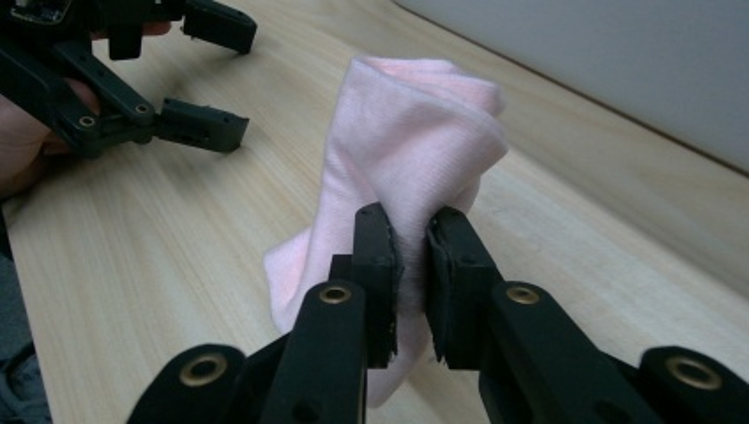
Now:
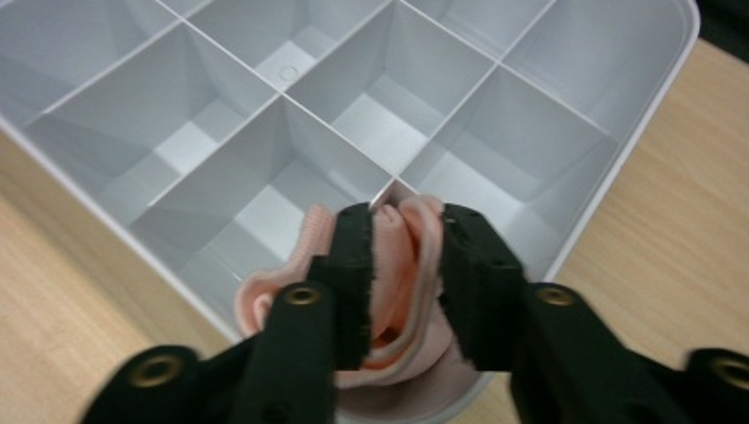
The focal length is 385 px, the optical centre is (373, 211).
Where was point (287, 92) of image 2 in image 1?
out of view
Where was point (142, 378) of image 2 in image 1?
on the gripper
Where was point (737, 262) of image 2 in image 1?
out of view
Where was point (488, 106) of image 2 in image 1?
out of view
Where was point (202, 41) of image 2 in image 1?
out of view
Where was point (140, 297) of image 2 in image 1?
[571, 164]
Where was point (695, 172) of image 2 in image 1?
out of view
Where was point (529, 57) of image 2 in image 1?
out of view
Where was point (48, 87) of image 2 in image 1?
out of view
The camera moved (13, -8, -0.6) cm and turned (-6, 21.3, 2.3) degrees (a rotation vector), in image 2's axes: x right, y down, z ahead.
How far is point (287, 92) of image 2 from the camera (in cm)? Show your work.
In image 1: out of view, so can't triangulate
Depth ≈ 16.6 cm
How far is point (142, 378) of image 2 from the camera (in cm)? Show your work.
In image 1: it moves with the camera, so can't triangulate
Depth ≈ 5.3 cm
